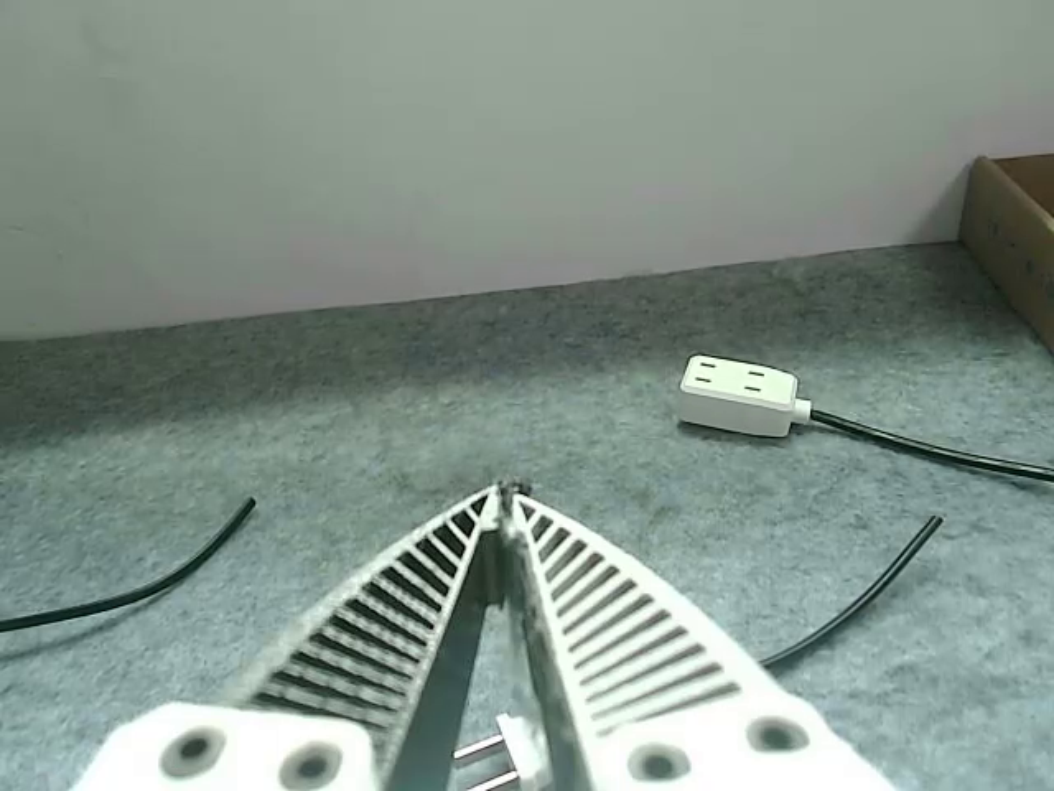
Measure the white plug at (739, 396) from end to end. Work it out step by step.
Physical size ~ 5.7 cm
Endpoints: (680, 386), (811, 410)
Size in pixels = sqrt((811 - 680)**2 + (410 - 386)**2) = 133 px
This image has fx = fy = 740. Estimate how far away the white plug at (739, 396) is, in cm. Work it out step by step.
Distance = focal length * physical size / size in pixels = 740 * 5.7 / 133 = 31.7 cm
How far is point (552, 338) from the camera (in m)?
0.42
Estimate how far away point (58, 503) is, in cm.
35.7
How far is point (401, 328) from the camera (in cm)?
45.2
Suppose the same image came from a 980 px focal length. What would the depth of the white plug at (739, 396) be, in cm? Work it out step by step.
Distance = focal length * physical size / size in pixels = 980 * 5.7 / 133 = 42.0 cm
